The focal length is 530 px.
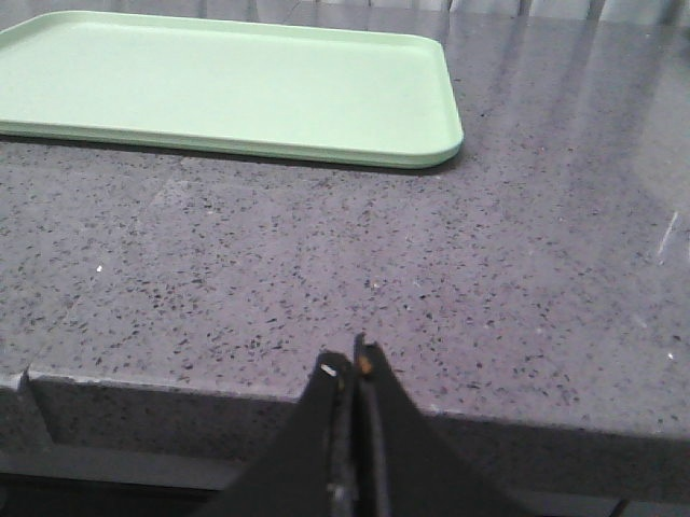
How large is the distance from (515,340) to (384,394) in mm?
126

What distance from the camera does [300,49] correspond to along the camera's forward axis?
1.621ft

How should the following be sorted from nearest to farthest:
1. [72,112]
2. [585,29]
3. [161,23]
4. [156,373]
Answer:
[156,373], [72,112], [161,23], [585,29]

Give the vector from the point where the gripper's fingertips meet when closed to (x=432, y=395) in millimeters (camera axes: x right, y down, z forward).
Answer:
(28, 18, 63)

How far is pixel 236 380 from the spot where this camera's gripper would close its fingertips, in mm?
75

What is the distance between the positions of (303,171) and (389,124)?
8.7 centimetres

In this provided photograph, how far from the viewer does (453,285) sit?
0.23m

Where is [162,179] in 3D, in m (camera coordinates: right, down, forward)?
(-0.098, -0.036, 0.291)

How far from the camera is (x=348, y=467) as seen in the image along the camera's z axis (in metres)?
0.09

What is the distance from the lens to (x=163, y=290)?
21.6 cm

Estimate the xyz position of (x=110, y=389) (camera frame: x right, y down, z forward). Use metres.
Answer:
(-0.076, 0.047, 0.177)

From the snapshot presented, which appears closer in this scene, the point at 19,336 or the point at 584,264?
the point at 19,336

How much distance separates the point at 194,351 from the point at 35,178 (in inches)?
6.45

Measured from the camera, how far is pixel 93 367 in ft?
0.59

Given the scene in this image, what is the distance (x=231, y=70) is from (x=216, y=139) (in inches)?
5.76

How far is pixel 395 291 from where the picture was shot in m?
0.22

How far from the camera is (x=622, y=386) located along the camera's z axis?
18.7 cm

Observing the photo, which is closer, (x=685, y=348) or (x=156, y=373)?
(x=156, y=373)

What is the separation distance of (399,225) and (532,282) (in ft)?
0.22

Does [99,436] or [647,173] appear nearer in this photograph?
[99,436]

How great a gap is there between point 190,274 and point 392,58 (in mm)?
336

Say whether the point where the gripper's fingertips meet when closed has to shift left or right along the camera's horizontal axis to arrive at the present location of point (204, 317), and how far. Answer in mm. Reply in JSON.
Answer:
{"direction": "left", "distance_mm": 56}

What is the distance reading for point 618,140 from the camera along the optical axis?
362 millimetres

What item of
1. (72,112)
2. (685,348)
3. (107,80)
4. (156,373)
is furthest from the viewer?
(107,80)

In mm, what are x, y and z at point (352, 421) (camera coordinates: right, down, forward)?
(2, 31, 93)

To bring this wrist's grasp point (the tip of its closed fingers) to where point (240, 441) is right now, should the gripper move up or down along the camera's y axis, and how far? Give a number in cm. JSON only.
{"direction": "down", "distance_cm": 3.6}

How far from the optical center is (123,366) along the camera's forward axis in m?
0.18
